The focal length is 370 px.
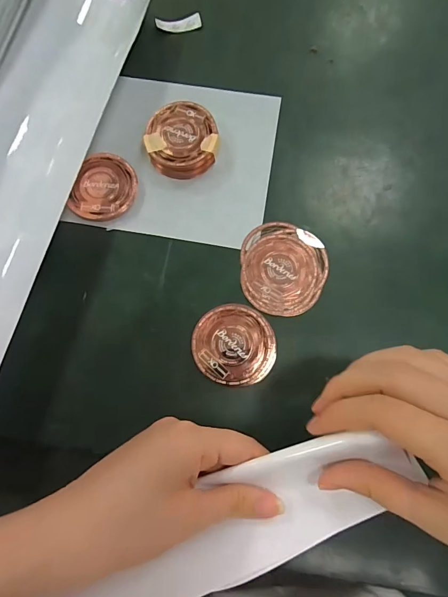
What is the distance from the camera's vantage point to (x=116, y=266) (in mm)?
300

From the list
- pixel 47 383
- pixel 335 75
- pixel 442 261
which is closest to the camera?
pixel 47 383

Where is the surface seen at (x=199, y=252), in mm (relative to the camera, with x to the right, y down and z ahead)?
(-20, -38, 303)

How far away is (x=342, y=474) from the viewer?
0.20 metres

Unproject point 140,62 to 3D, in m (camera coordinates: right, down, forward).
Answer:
(-0.077, -0.218, 0.338)

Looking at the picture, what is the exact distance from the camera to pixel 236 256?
304 mm

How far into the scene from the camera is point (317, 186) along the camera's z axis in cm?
31.7

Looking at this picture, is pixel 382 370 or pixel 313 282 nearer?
pixel 382 370

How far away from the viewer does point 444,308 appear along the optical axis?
0.30 metres

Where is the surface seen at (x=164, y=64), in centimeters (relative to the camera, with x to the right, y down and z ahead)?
(-5.5, -21.8, 34.0)

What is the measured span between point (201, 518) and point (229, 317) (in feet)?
0.45

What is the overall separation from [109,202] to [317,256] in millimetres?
180

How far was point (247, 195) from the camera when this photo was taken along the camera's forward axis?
1.040 ft

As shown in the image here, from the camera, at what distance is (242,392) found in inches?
10.86

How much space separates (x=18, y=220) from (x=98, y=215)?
0.07m

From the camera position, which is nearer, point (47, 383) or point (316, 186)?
point (47, 383)

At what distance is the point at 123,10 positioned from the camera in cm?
34.4

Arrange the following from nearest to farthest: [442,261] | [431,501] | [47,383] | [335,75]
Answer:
[431,501]
[47,383]
[442,261]
[335,75]

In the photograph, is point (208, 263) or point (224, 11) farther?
point (224, 11)

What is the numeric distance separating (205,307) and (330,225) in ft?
0.41

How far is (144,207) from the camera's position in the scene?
1.022 ft

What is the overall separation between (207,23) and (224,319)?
29.3 cm

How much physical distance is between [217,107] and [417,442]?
0.31 metres
